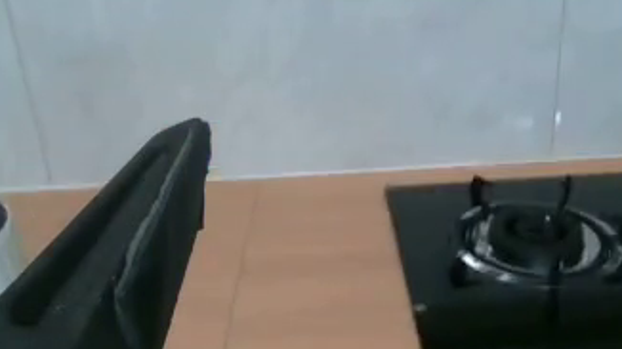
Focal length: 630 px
Input: Find the depth of the point at <117, 6>.
Output: Close to 91.0 cm.
Input: How far from the camera would you say the point at <224, 166> is?
Output: It's roughly 99.6 cm from the lens.
Input: How far back from the lens is the point at <105, 14>?
Output: It's 91.4 cm away.
Input: Estimate the distance that separates the point at <117, 6> and the point at <105, 14>.
Output: About 2.0 cm, straight-line.
